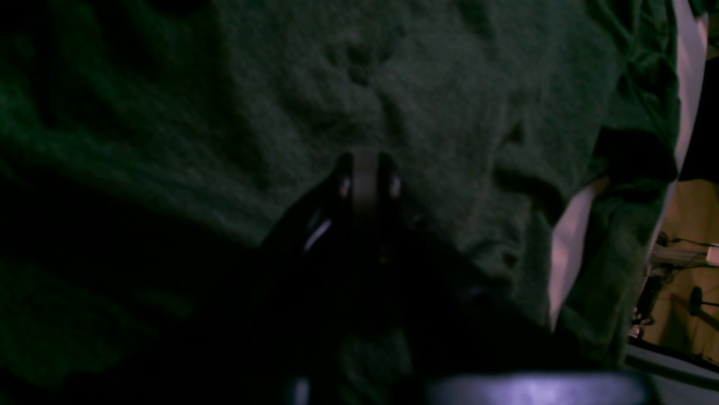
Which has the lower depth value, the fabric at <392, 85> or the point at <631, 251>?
The fabric at <392, 85> is nearer the lens.
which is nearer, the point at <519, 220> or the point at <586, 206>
I'd say the point at <519, 220>.
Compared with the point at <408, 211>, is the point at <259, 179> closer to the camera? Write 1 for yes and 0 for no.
0
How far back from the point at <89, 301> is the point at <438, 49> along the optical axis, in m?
The point at <438, 49> sits 0.043 m further back.
